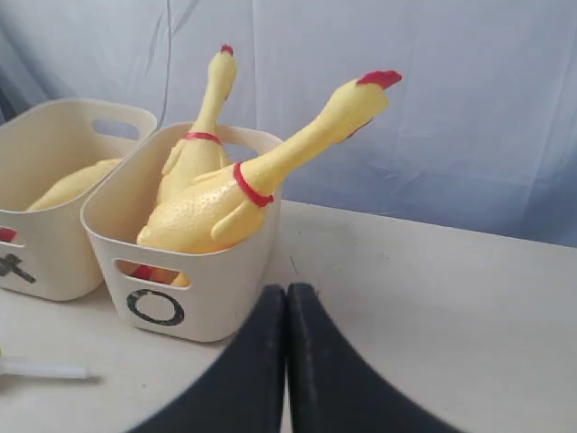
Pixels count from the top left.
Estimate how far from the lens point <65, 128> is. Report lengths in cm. It's 63.8 centimetres away.
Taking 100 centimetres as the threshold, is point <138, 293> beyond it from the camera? no
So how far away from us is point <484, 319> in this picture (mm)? Close to 553 millimetres.
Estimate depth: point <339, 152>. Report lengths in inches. I'd say 31.6 inches.
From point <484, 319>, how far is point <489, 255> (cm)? About 12.4 centimetres apart.
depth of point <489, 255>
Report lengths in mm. Looks like 644 millimetres.
